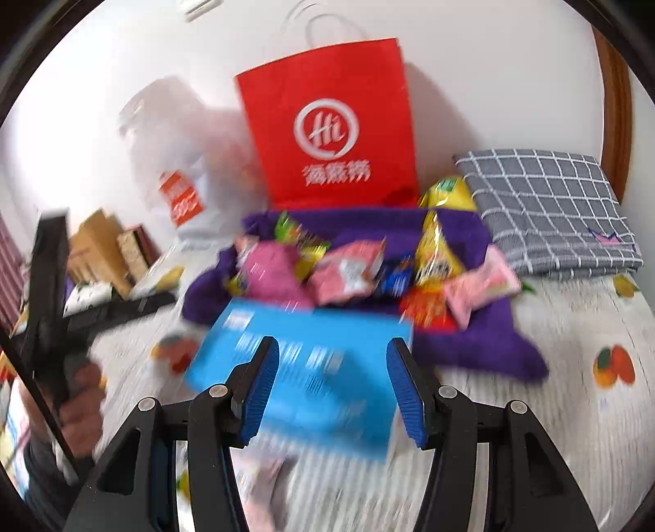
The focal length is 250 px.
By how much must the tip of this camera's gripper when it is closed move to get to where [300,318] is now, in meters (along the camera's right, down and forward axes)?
(-0.024, -0.008, 0.050)

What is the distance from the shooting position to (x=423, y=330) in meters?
0.179

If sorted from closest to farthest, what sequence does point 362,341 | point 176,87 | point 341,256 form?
point 362,341 → point 341,256 → point 176,87

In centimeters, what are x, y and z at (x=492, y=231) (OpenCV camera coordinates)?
(19.1, -5.6, 25.5)

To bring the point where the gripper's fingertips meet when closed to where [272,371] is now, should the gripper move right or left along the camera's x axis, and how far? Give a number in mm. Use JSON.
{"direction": "left", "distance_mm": 28}

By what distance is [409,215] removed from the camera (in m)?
0.326

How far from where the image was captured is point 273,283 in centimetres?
22.5

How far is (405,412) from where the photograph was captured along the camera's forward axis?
84 millimetres

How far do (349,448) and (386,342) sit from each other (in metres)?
0.070

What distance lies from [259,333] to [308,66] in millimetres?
310

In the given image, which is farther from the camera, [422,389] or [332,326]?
[332,326]

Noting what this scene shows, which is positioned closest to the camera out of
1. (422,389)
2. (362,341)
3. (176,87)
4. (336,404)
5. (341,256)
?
(422,389)

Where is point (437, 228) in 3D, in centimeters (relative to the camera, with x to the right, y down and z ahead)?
(10.5, -5.0, 23.7)

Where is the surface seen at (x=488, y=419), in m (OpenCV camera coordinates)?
(0.053, 0.048, 0.064)

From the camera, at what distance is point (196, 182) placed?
33.9cm

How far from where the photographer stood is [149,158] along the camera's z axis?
0.983 feet

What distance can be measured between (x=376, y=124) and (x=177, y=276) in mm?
387

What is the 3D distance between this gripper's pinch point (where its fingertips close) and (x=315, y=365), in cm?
2.6

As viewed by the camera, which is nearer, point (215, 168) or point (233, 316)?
point (233, 316)

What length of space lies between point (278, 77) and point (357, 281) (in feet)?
0.927

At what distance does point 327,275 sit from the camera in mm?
232

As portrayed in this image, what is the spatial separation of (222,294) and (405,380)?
26.6 centimetres

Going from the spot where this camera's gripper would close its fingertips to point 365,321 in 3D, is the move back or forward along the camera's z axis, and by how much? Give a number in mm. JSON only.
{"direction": "forward", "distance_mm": 39}

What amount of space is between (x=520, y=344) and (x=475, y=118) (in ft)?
1.235

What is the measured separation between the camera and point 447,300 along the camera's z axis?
0.217 m

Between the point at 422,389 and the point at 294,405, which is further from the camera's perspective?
the point at 294,405

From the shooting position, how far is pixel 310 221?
0.375 m
